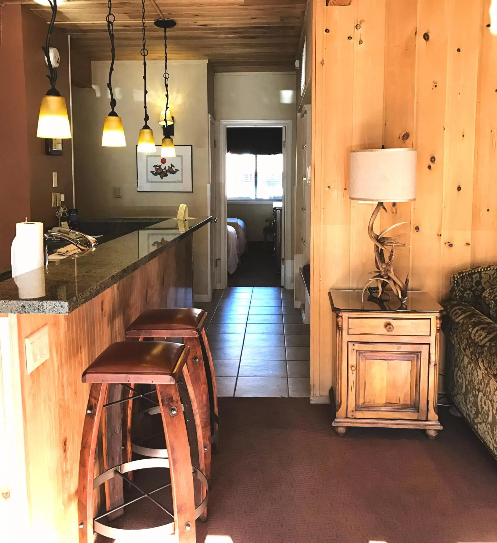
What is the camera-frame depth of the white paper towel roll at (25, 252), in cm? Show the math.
Edges: (26, 221), (27, 272)
Physical size parallel to the image plane: about 18.9 cm
Size in the image = sqrt((27 - 26)^2 + (272 - 221)^2) = 51 px
Focal length: about 550 px
Distance from the camera = focal length * physical size / size in the image = 550 * 18.9 / 51 = 203.8 cm
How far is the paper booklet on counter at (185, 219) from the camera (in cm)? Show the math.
Edges: (181, 204), (183, 231)
Physical size parallel to the image plane: about 23.2 cm
Size in the image = sqrt((183 - 181)^2 + (231 - 204)^2) = 27 px
Distance from the camera = focal length * physical size / size in the image = 550 * 23.2 / 27 = 472.6 cm
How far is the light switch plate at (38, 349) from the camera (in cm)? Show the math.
Edges: (47, 325), (27, 374)
Physical size parallel to the image plane: about 16.2 cm
Size in the image = sqrt((47 - 27)^2 + (374 - 325)^2) = 53 px
Distance from the camera = focal length * physical size / size in the image = 550 * 16.2 / 53 = 168.1 cm
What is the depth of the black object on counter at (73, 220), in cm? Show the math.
Edges: (72, 208), (74, 229)
Physical size parallel to the image plane: about 19.0 cm
Size in the image = sqrt((74 - 72)^2 + (229 - 208)^2) = 21 px
Distance from the camera = focal length * physical size / size in the image = 550 * 19.0 / 21 = 497.6 cm
